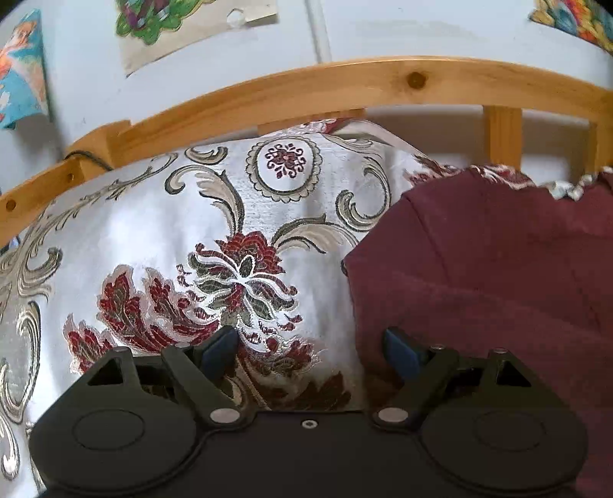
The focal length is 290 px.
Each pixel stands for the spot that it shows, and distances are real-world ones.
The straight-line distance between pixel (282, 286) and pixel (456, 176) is 7.6 in.
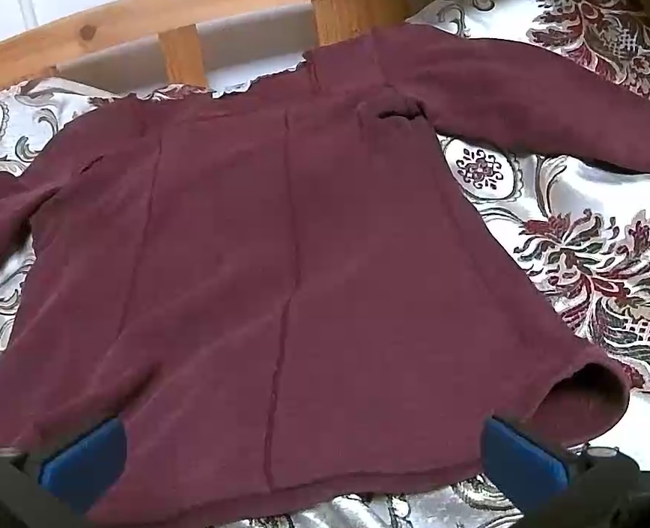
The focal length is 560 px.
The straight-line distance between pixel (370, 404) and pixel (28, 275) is 12.2 in.
